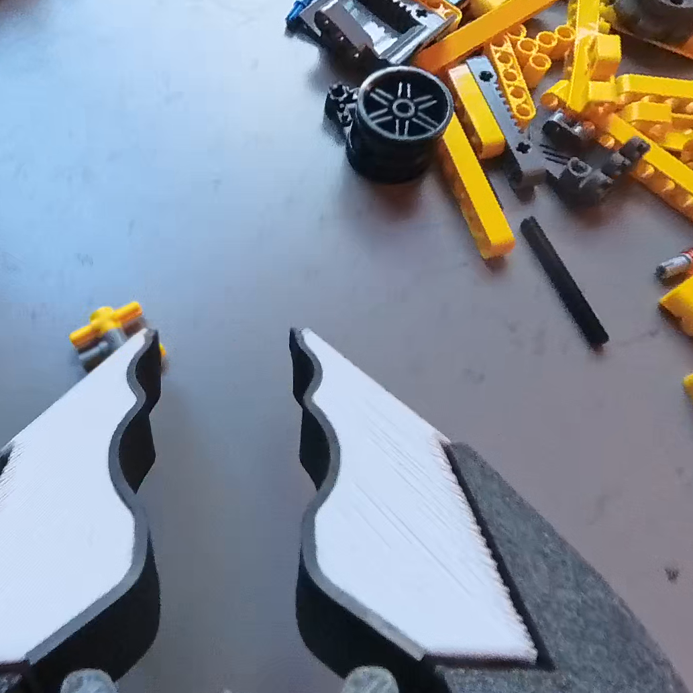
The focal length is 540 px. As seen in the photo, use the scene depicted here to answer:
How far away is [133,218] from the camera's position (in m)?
0.175

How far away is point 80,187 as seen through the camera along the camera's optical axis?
176mm

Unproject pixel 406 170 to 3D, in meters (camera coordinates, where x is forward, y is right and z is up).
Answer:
(0.195, 0.017, 0.058)

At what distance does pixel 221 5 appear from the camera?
0.720 ft

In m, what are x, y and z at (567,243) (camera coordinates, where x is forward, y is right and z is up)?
(0.202, 0.068, 0.032)

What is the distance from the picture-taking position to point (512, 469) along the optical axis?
0.167m

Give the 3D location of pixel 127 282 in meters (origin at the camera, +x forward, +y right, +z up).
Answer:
(0.166, -0.072, 0.020)

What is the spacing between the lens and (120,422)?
0.093 metres

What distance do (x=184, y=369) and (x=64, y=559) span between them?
0.318 ft

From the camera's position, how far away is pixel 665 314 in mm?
198

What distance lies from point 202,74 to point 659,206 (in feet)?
0.547

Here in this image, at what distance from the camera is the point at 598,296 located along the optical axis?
196 mm

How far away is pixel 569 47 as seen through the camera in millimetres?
231

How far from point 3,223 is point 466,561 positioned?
0.173 meters

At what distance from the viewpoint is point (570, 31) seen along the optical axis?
0.757 ft
